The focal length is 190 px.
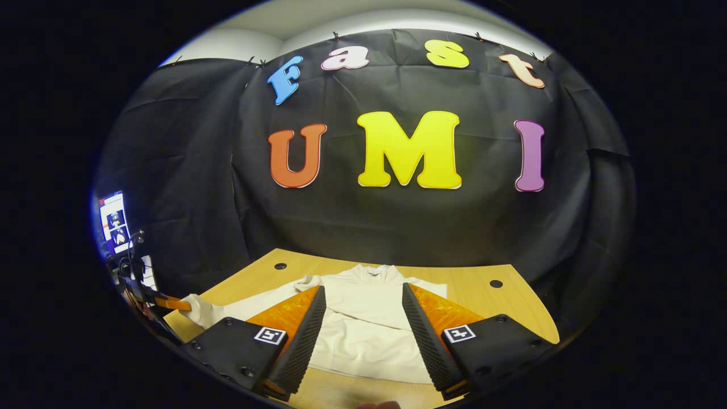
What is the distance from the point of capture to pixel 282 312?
9.4 centimetres

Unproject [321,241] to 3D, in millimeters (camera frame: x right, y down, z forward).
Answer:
(-189, 158, 763)

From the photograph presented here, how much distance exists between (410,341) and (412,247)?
0.407 metres

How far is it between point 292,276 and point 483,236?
74.6 centimetres

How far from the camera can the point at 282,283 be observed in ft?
1.844

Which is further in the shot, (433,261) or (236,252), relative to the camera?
(236,252)

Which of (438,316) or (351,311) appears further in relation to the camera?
(351,311)

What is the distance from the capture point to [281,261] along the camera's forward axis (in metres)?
0.719

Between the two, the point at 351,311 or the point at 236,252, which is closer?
the point at 351,311

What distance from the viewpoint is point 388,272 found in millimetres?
646

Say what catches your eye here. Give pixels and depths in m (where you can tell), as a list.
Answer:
- lit screen [115, 222]
- garment [363, 318]: 0.415 m
- raised cuff [196, 307]

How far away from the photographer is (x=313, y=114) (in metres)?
0.642

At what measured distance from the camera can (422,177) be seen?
58.5cm

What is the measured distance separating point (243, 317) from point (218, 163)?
2.664 ft

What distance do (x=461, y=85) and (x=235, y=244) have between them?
139.7 centimetres

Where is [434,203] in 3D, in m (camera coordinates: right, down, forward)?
(0.240, -0.021, 0.596)

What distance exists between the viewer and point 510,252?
562 millimetres

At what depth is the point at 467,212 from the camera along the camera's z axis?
1.874 feet
